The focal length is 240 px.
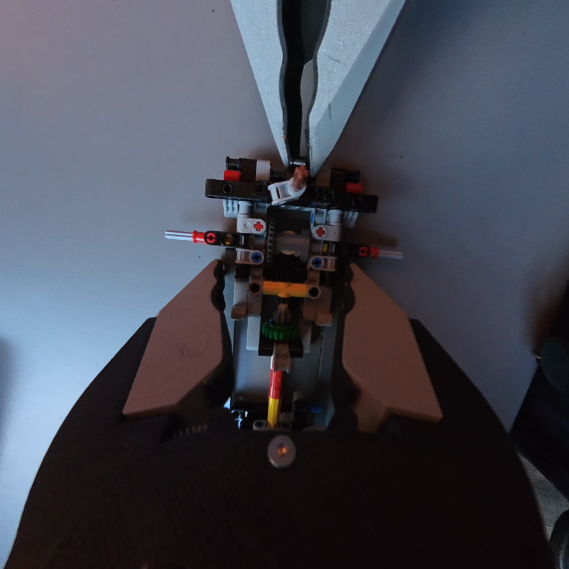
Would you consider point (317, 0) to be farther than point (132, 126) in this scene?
No

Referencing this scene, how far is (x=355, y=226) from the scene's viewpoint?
0.150m

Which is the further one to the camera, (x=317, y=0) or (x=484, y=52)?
(x=484, y=52)

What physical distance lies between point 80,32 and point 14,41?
0.124ft

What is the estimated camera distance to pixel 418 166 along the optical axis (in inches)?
5.66

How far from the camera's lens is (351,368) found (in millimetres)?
71

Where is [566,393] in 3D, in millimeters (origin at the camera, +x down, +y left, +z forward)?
(66, -171, 145)

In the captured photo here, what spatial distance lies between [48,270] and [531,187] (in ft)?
1.009

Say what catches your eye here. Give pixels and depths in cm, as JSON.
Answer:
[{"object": "green gear", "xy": [281, 331], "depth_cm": 12.9}, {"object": "brick-built chassis", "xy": [286, 277], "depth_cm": 13.4}, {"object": "black beam", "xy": [234, 188], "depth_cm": 11.6}]

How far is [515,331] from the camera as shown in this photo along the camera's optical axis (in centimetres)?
15.9

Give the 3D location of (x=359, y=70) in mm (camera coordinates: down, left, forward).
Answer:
(-75, -26, 84)

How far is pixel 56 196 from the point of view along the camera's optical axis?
0.147 metres

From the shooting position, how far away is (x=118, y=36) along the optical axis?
134 mm

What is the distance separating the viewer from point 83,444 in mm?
54

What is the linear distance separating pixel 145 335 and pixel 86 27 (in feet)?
0.589

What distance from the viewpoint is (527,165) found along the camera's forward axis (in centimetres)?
14.3

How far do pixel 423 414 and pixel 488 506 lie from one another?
0.059 ft

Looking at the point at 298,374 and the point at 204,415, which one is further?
the point at 298,374
